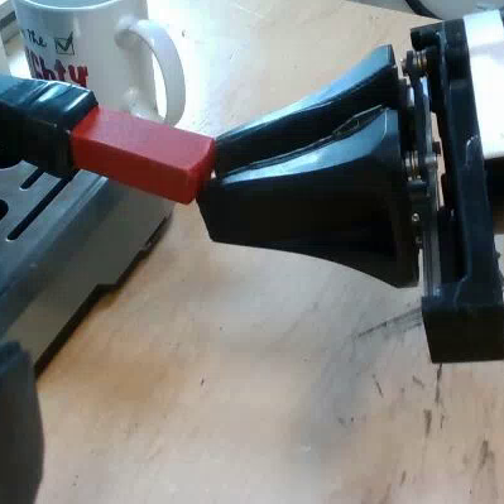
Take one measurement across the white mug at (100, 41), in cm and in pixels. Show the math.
Actual span: about 9.0 cm
Opposite edges: (28, 61), (161, 26)
Span in pixels = sqrt((161 - 28)^2 + (61 - 26)^2) = 138 px
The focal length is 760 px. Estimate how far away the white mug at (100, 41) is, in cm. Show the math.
Distance = focal length * actual span / span in pixels = 760 * 9.0 / 138 = 49.6 cm
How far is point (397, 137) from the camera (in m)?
0.219
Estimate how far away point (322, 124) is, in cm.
25.7
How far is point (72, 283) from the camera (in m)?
0.366
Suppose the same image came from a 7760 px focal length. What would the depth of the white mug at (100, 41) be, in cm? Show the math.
Distance = focal length * actual span / span in pixels = 7760 * 9.0 / 138 = 506.1 cm
